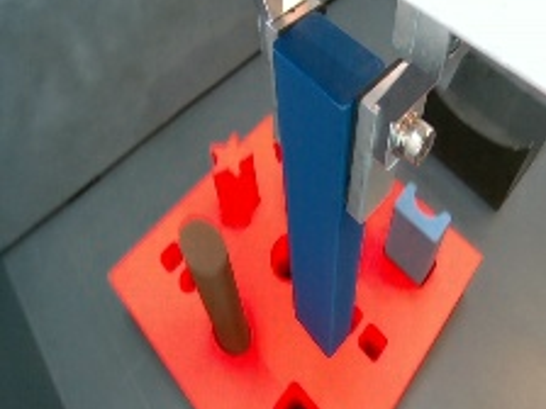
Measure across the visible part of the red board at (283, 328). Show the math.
Physical span ~ 24.0 cm
Edge pixels: (141, 242), (399, 399)
Apparent span = sqrt((399 - 141)**2 + (399 - 242)**2) = 302 px
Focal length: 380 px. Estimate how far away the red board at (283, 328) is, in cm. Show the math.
Distance from the camera = focal length * physical span / apparent span = 380 * 24.0 / 302 = 30.2 cm
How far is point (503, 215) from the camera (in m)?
0.405
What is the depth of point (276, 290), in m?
0.319
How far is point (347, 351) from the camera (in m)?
0.297
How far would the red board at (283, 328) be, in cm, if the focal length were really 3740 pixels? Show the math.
Distance from the camera = focal length * physical span / apparent span = 3740 * 24.0 / 302 = 297.2 cm
